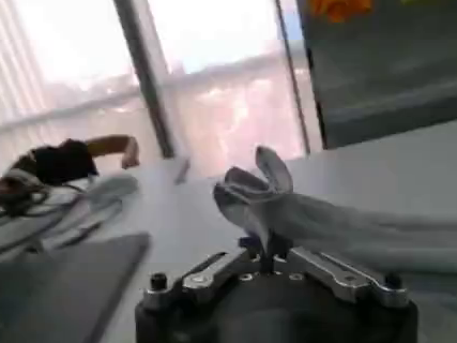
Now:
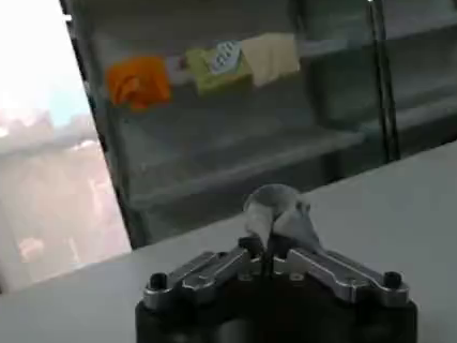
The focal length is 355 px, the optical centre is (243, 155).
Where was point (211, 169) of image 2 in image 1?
[400, 90]
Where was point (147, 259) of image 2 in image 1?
[402, 143]
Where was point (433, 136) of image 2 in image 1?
out of view
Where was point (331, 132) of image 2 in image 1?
out of view
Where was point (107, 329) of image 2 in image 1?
[405, 185]
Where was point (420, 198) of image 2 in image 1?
out of view
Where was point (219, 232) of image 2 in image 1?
out of view
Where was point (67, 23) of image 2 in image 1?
out of view
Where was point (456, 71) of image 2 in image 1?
out of view
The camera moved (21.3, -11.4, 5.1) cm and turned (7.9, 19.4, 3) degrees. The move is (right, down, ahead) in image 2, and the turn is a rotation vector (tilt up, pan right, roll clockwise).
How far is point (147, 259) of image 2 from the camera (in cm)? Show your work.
Same point in image 1: (402, 143)
Lens distortion: small
With the camera's turn undone = (402, 143) rotated by (-7.9, -19.4, -3) degrees = (273, 187)
Parallax in x = 273 - 147 = 126 px
Pixels from centre = 273 - 243 = 30 px
Depth = (focal length * move right - pixels from centre * move ahead) / parallax = (355 * 21.3 - 30 * 5.1) / 126 = (7561.5 - 153) / 126 = 7408.5 / 126 = 58.8 cm
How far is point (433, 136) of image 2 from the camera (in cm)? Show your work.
Same point in image 1: out of view, so can't triangulate
Depth by eye ≈ 194.4 cm
